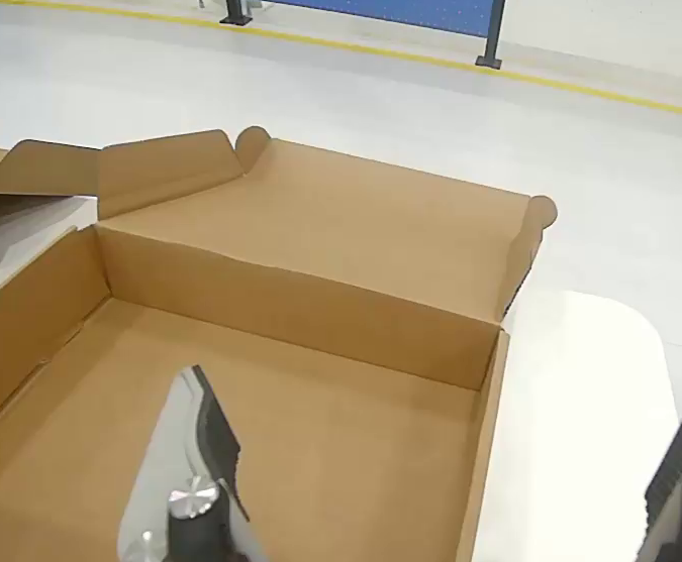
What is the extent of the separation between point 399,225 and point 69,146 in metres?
0.309

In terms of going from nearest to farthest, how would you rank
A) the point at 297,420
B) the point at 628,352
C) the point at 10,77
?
the point at 297,420 → the point at 628,352 → the point at 10,77

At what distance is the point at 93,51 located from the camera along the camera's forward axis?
283.5cm

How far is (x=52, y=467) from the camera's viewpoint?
1.035 ft

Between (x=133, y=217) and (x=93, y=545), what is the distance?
0.780 feet

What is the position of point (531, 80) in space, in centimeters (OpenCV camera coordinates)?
(114.5, -120.0, 279.1)

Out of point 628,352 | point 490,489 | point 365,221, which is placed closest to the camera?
point 490,489

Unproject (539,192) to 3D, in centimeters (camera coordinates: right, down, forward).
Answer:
(82.3, -37.6, 189.4)

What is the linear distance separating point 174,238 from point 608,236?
67.92 inches

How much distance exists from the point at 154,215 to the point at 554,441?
1.170ft

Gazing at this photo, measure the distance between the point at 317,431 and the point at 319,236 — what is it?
6.65 inches

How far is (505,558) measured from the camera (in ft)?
0.860

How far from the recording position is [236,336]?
0.394 meters

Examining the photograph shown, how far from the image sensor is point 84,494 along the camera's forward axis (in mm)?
301

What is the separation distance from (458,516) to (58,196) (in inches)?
19.17

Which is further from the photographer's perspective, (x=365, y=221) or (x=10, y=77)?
(x=10, y=77)

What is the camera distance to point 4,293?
335mm

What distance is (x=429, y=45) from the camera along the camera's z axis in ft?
9.704

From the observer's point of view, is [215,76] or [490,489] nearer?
[490,489]

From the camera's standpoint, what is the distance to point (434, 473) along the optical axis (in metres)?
0.301

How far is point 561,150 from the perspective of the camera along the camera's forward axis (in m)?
2.155

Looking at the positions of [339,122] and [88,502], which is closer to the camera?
[88,502]

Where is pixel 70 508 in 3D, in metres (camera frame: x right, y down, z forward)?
(-0.157, 0.132, 0.296)
